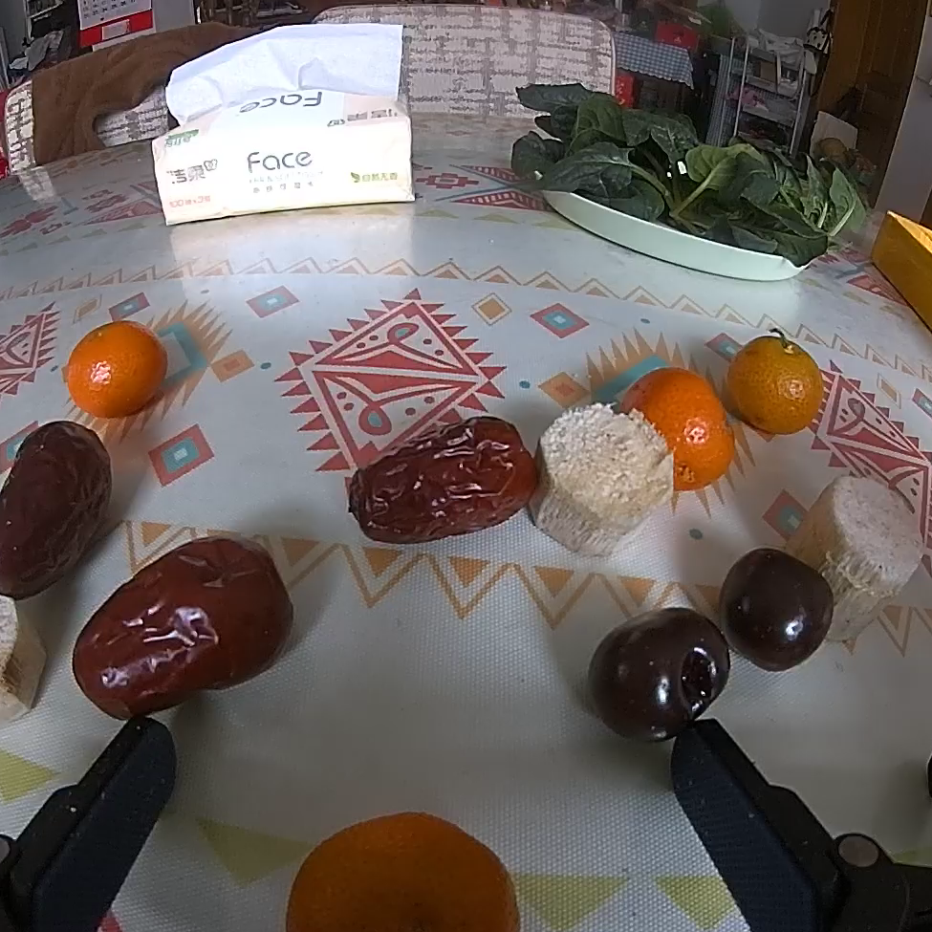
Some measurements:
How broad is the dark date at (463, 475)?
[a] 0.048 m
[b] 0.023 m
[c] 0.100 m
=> [b] 0.023 m
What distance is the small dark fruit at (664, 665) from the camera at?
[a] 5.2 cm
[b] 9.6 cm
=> [b] 9.6 cm
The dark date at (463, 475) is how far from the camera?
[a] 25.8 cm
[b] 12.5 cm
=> [b] 12.5 cm
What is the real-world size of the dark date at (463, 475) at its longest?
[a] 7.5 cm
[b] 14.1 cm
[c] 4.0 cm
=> [c] 4.0 cm
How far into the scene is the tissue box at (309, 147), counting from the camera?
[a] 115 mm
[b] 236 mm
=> [b] 236 mm
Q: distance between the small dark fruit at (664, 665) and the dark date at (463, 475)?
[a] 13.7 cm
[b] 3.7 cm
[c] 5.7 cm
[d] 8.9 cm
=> [c] 5.7 cm
